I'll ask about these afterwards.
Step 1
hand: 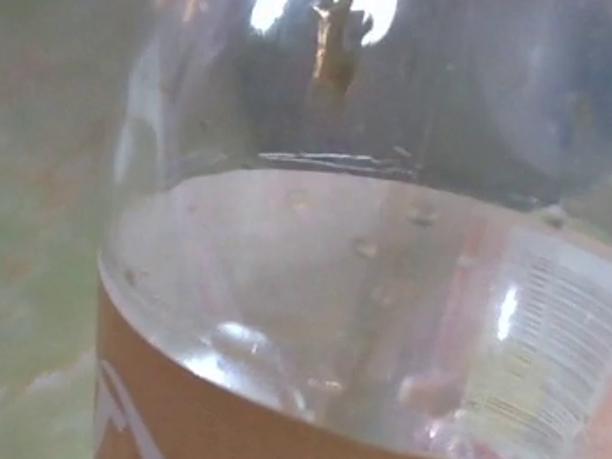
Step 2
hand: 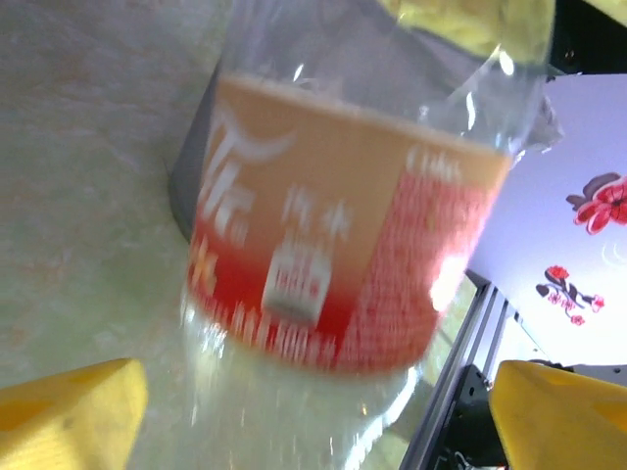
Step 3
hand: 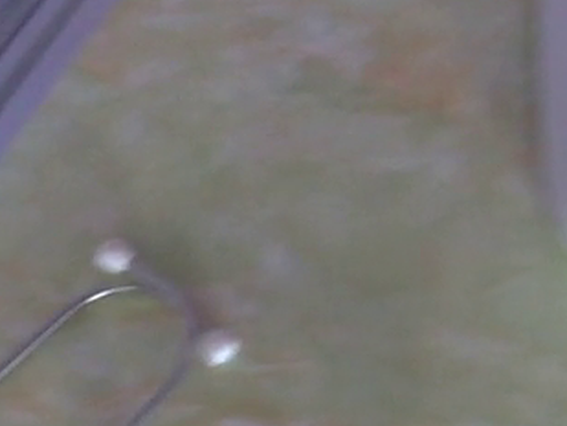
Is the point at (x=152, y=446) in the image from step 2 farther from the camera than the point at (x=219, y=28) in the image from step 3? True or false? false
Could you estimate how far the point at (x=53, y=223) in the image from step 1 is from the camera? around 34.9 cm
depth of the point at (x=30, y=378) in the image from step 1 around 31.0 cm
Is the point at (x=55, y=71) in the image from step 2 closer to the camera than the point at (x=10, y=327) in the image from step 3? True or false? false
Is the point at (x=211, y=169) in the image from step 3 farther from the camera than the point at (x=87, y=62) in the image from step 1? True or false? false
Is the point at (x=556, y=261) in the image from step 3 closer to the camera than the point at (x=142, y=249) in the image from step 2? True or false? true
